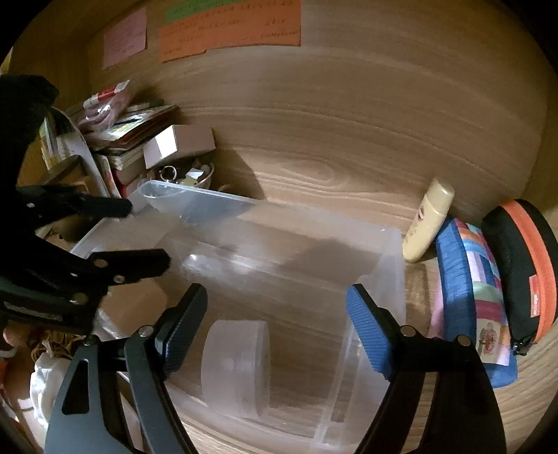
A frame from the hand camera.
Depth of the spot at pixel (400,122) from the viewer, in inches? About 6.8 inches.
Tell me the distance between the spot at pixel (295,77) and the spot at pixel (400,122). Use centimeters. The distance is about 11.9 centimeters.
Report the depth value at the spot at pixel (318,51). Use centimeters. The spot at pixel (318,51) sits about 15.7 centimeters away.
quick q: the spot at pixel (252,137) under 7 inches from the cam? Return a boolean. False
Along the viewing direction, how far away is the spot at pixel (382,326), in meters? Roughly 0.074 meters.
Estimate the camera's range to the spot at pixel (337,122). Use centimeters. Roughly 20.2 centimeters.
